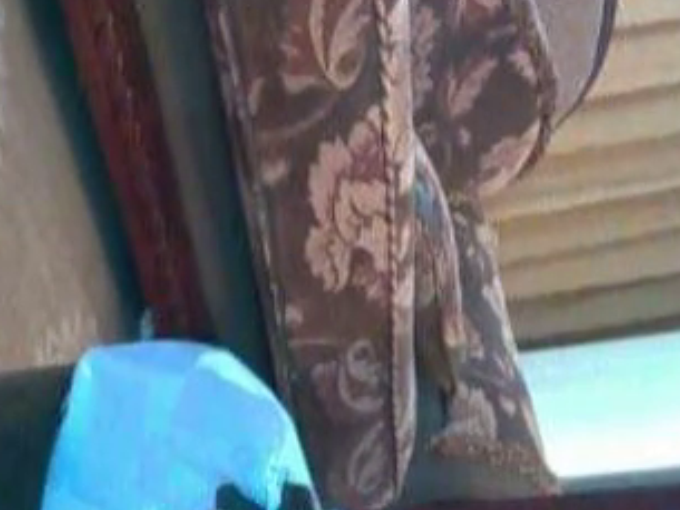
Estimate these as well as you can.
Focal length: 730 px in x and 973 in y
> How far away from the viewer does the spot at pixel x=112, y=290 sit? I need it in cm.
108.0 cm
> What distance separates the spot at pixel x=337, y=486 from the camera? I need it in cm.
118.3 cm
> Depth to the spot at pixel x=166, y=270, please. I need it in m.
1.014 m
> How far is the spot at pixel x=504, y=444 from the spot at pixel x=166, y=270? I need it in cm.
72.7 cm
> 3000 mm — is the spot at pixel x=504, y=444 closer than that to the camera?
yes
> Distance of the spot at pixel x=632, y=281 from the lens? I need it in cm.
323.0 cm
